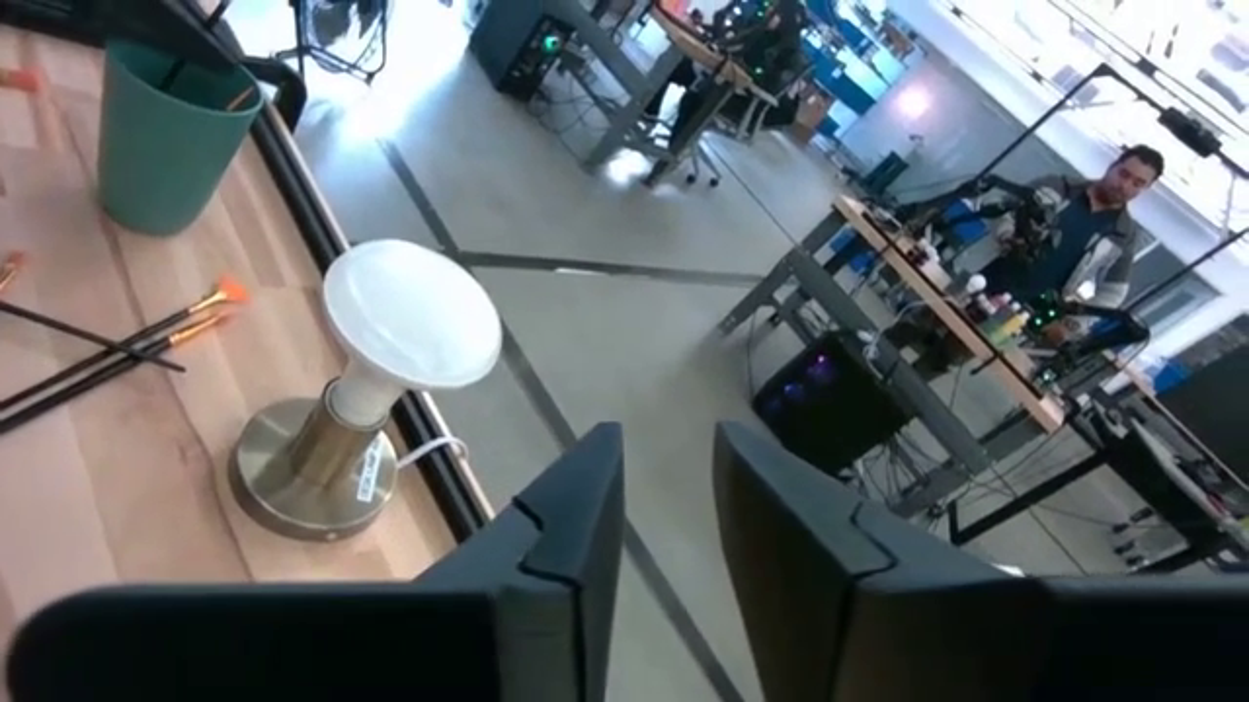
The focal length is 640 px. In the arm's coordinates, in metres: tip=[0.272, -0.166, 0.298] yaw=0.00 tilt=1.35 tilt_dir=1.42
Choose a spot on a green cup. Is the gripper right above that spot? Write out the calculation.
Green cup: at (170, 133)
Where the gripper would land: below the picture
Error right in the picture ≈ -0.219 m
Error up in the picture ≈ 0.319 m
Picture right, in the arm's axes = (cos(yaw), sin(yaw)) = (cos(0.00), sin(0.00)) = (1.000, 0.000)
Picture up, in the arm's axes = (-sin(yaw), cos(yaw)) = (0.000, 1.000)
Move = error right · picture right + error up · picture up = -0.219 · (1.000, 0.000) + 0.319 · (0.000, 1.000) = (-0.219, 0.319) m
New position = tip + move = (0.272, -0.166) + (-0.219, 0.319) = (0.053, 0.153) m
Length of the move = √((-0.219)² + 0.319²) = 0.387 m
Lined up (within 0.02 m)? 0.387 ≥ 0.02, so no
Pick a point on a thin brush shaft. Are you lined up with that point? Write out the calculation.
Thin brush shaft: at (88, 338)
Where the gripper would land: below the picture
Error right in the picture ≈ -0.197 m
Error up in the picture ≈ 0.229 m
Picture right, in the arm's axes = (cos(yaw), sin(yaw)) = (cos(0.00), sin(0.00)) = (1.000, 0.000)
Picture up, in the arm's axes = (-sin(yaw), cos(yaw)) = (0.000, 1.000)
Move = error right · picture right + error up · picture up = -0.197 · (1.000, 0.000) + 0.229 · (0.000, 1.000) = (-0.197, 0.229) m
New position = tip + move = (0.272, -0.166) + (-0.197, 0.229) = (0.075, 0.063) m
Length of the move = √((-0.197)² + 0.229²) = 0.302 m
Lined up (within 0.02 m)? 0.302 ≥ 0.02, so no
